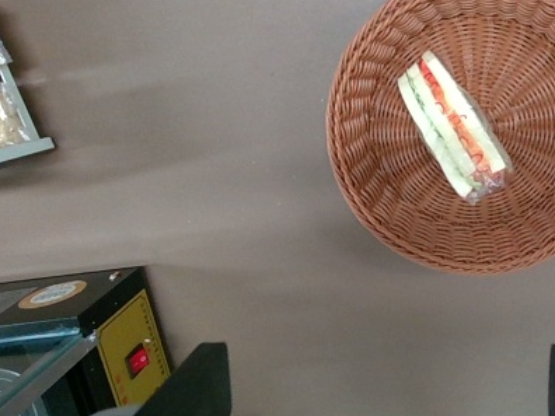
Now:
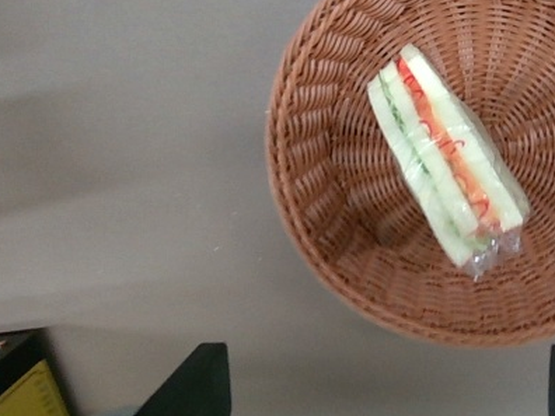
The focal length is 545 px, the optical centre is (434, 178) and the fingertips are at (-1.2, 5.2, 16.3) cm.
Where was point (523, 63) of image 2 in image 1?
[508, 65]
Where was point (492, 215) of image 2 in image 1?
[485, 162]
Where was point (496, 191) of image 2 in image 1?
[488, 146]
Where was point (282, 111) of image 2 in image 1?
[339, 96]
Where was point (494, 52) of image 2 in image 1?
[487, 57]
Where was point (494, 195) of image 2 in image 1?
[486, 149]
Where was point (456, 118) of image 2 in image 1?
[461, 100]
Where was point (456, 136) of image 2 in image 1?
[461, 112]
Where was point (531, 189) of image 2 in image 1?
[515, 158]
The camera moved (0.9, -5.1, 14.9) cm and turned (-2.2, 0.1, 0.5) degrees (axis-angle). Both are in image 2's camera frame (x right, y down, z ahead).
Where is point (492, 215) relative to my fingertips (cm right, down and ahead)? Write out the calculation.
In image 1: (485, 162)
Lens distortion: small
Corrected for the turn = (485, 162) rotated by (2.2, -0.1, -0.5) degrees = (484, 141)
Disparity in y = 141 - 215 = -74 px
Pixels from centre = 141 - 178 = -37 px
Depth = (focal length * move down - pixels from centre * move ahead) / disparity = (545 * (-5.1) - (-37) * 14.9) / (-74) = (-2779.5 - (-551.3)) / (-74) = -2228.2 / (-74) = 30.1 cm
Right of the camera = (x - centre x) * depth / focal length = (492 - 434) * 30.1 / 545 = 3.2 cm
Down from the camera = (y - centre y) * depth / focal length = (215 - 178) * 30.1 / 545 = 2.0 cm
Offset = (right, down, depth) - fingertips = (3.2, 2.0, 30.1) - (-1.2, 5.2, 16.3) = (4.4, -3.2, 13.8) cm
Would closing now pinch that exact spot? no
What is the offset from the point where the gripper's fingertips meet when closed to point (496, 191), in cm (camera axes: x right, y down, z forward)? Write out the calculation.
In image 1: (488, 146)
Lens distortion: small
Corrected for the turn = (488, 146) rotated by (2.2, -0.1, -0.5) degrees = (487, 124)
Disparity in y = 124 - 191 = -67 px
Pixels from centre = 124 - 178 = -54 px
Depth = (focal length * move down - pixels from centre * move ahead) / disparity = (545 * (-5.1) - (-54) * 14.9) / (-67) = (-2779.5 - (-804.6)) / (-67) = -1974.9 / (-67) = 29.5 cm
Right of the camera = (x - centre x) * depth / focal length = (496 - 434) * 29.5 / 545 = 3.4 cm
Down from the camera = (y - centre y) * depth / focal length = (191 - 178) * 29.5 / 545 = 0.7 cm
Offset = (right, down, depth) - fingertips = (3.4, 0.7, 29.5) - (-1.2, 5.2, 16.3) = (4.6, -4.5, 13.2) cm
Would closing now pinch that exact spot? no
